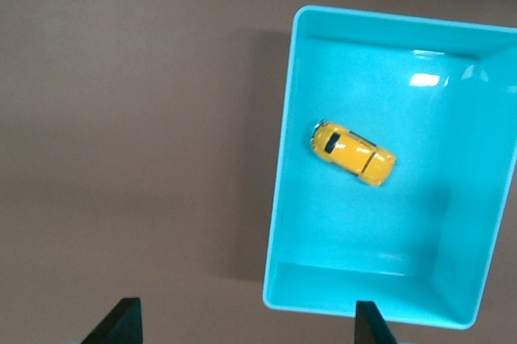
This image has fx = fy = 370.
Q: Width of the yellow beetle car please. In cm, please. Answer in JSON.
A: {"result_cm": 4.4}
Q: length the yellow beetle car please
In cm, please. Answer in JSON.
A: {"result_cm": 10.5}
Q: Judging from the image, how far is the yellow beetle car at (x=351, y=153) from the turquoise bin at (x=367, y=290) in cm? Answer in JSON.
A: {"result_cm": 17.5}
